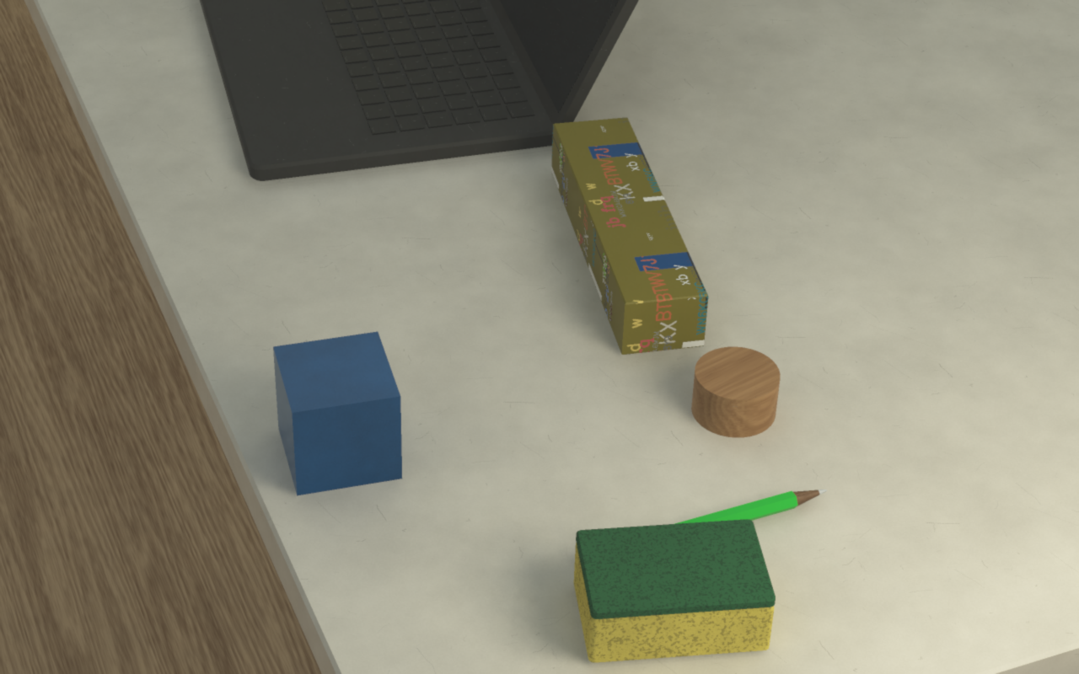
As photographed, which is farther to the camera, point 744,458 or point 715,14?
point 715,14

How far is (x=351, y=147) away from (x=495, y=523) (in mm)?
360

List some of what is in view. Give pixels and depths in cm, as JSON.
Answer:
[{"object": "cylinder", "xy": [735, 392], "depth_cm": 114.7}, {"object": "cube", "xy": [338, 413], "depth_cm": 108.5}]

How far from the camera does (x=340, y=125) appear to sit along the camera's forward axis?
1.384 meters

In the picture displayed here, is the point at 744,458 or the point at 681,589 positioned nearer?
the point at 681,589

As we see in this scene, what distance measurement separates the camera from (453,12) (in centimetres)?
151.1

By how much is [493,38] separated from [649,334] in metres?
0.357

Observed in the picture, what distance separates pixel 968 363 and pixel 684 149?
27.3 centimetres

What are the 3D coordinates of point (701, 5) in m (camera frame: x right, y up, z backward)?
(0.121, 0.247, -1.554)

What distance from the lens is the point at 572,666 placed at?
1.018 meters

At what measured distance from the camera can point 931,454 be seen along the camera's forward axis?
115.1cm

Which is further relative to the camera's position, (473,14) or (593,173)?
(473,14)

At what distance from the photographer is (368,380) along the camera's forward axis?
1099mm

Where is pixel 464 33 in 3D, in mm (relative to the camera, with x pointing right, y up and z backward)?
(-53, 216, -1485)

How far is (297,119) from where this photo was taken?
1389 millimetres

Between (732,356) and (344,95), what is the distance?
1.260 feet

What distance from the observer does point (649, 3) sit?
155.4 cm

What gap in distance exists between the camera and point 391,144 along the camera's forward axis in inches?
53.83
